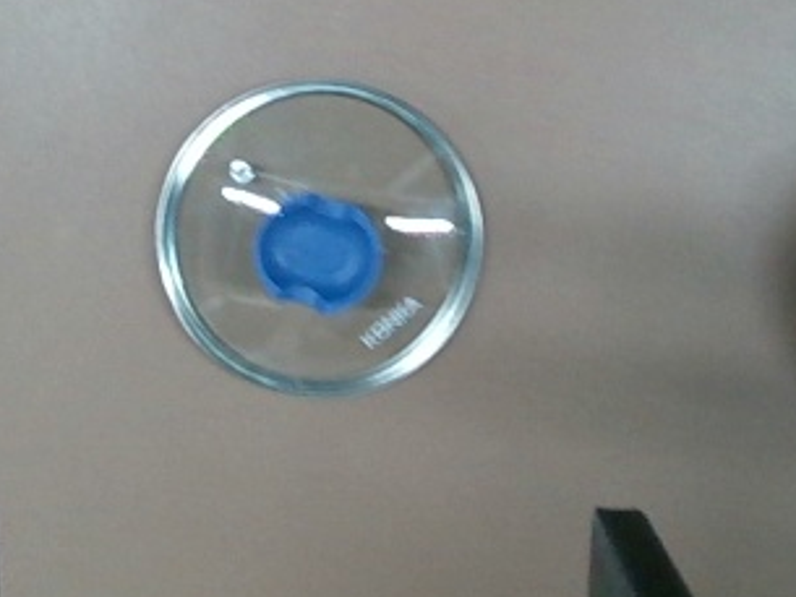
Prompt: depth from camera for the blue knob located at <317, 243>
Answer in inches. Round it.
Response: roughly 19 in

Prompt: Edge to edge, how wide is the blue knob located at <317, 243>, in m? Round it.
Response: roughly 0.06 m

